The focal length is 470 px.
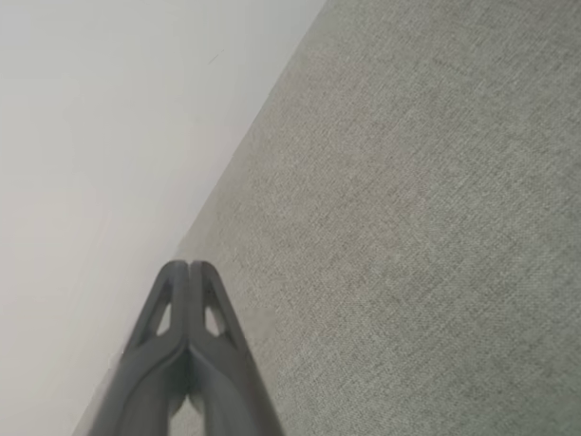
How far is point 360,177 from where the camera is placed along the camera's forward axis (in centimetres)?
23.5

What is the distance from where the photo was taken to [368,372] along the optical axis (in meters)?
0.20

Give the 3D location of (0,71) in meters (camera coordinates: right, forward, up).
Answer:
(-0.320, 0.463, 0.163)

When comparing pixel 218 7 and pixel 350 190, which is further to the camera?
pixel 218 7

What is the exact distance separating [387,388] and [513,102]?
4.41 inches

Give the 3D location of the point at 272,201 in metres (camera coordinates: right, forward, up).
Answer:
(-0.012, 0.297, 0.010)

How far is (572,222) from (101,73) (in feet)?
1.59

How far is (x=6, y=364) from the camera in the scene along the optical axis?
2.088 feet

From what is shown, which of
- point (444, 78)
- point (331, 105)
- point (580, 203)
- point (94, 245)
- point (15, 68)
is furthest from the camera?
point (94, 245)

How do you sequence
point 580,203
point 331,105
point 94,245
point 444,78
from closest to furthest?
point 580,203 < point 444,78 < point 331,105 < point 94,245

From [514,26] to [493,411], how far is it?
13.8cm

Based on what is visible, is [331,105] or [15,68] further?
[15,68]

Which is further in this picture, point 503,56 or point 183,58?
point 183,58

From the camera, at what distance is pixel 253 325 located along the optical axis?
265 mm

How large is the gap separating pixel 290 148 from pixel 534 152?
15.3cm

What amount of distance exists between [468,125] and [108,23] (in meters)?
0.43

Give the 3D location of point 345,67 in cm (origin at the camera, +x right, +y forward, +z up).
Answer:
(3.1, 28.5, 8.8)

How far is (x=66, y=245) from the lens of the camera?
0.59 metres

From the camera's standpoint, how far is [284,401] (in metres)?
0.23

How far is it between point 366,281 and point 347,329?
0.070 feet

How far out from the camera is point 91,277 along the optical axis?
0.62 m

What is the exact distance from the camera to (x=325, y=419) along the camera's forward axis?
205 millimetres

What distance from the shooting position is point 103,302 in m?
0.65
